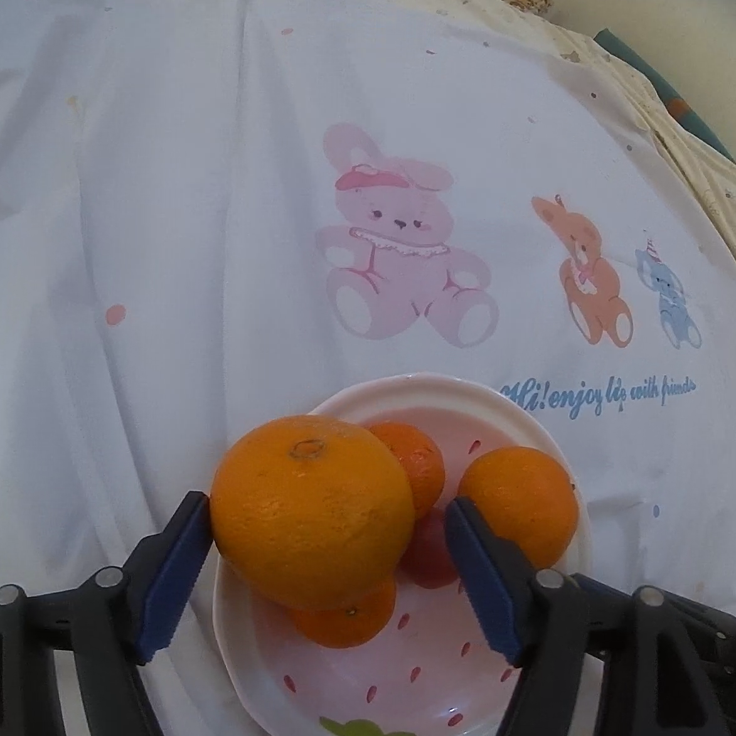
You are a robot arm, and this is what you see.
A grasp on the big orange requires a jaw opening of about 5.9 cm.
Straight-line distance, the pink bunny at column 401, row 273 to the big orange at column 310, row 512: 15.4 cm.
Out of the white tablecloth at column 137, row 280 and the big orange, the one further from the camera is the white tablecloth.
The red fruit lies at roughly 15.2 cm from the camera.
